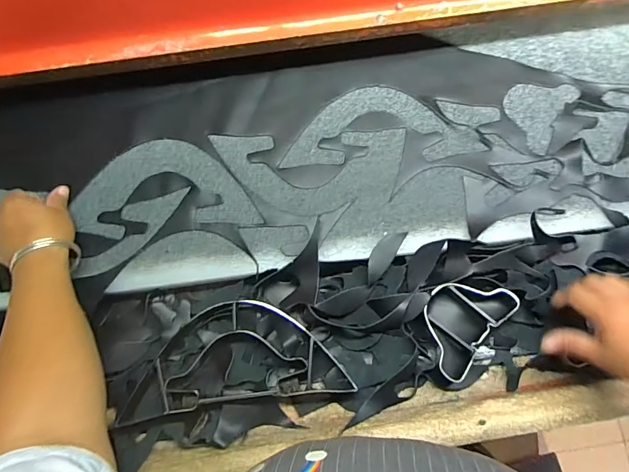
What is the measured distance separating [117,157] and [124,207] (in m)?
0.07

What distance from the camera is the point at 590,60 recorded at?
0.55m

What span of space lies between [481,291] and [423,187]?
0.508 feet

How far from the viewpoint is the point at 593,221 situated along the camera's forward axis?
50.1 cm

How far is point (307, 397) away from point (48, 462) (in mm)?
251

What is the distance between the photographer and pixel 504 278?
498 mm

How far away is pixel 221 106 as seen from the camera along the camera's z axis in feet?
1.85

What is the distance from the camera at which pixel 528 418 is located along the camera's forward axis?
436 mm

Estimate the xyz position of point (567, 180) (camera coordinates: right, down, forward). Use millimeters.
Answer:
(339, -74, 511)

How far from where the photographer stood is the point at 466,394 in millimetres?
483

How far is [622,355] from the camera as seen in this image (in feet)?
1.21

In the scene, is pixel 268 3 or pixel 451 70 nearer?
pixel 268 3

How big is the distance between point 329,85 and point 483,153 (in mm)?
234

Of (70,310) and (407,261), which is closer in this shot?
(70,310)

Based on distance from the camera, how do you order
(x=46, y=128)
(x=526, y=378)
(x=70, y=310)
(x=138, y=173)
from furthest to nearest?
(x=46, y=128)
(x=138, y=173)
(x=526, y=378)
(x=70, y=310)

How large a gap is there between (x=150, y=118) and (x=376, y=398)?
1.552 feet

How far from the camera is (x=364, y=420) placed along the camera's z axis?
1.528 ft

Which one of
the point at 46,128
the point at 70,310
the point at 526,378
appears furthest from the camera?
the point at 46,128

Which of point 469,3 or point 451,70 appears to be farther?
point 451,70

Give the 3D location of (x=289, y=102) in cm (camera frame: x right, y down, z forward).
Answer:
(-3.5, -18.8, 56.4)

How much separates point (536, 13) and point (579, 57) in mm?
102

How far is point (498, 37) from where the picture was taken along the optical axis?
0.57m

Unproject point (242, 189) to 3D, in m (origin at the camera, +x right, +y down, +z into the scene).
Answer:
(-0.095, -0.062, 0.539)
